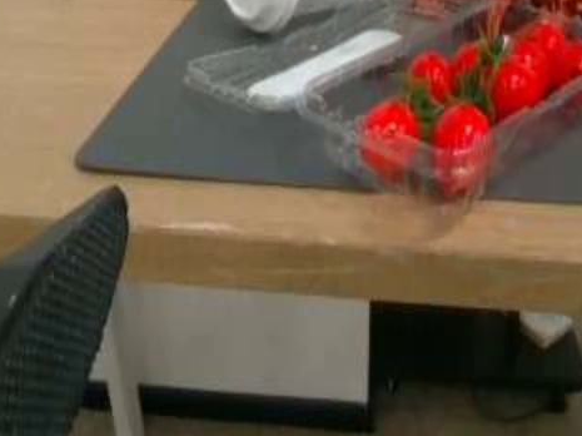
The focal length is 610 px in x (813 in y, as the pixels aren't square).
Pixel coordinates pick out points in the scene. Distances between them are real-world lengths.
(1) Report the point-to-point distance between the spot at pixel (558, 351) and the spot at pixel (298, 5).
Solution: 97.9 centimeters
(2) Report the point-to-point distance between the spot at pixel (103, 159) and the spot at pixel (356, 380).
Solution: 88.4 centimeters
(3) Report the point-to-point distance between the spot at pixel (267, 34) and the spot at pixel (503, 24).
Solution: 16.1 centimeters
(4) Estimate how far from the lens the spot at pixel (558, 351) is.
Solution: 117.8 centimeters
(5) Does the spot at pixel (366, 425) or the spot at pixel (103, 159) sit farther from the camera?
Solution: The spot at pixel (366, 425)
